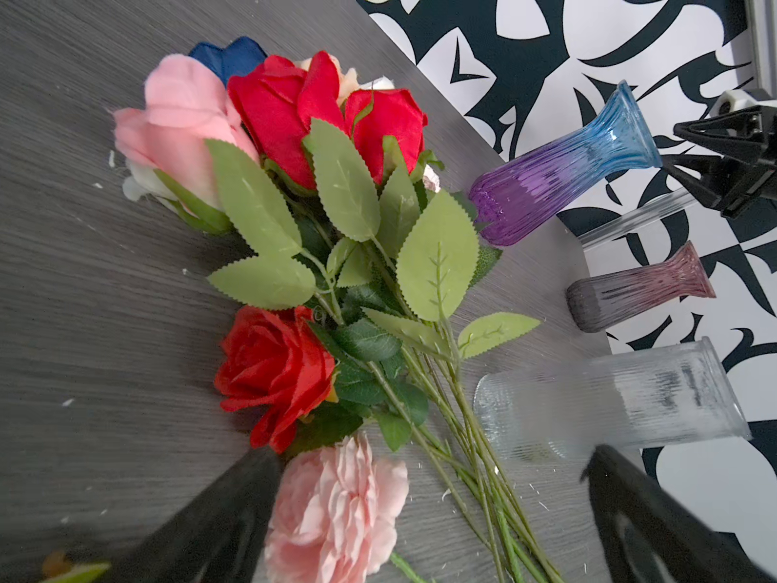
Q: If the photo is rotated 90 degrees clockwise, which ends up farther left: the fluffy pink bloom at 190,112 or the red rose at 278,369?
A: The red rose.
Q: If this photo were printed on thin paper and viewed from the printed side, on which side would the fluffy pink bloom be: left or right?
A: Left.
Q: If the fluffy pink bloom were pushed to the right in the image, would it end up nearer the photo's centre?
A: Yes.
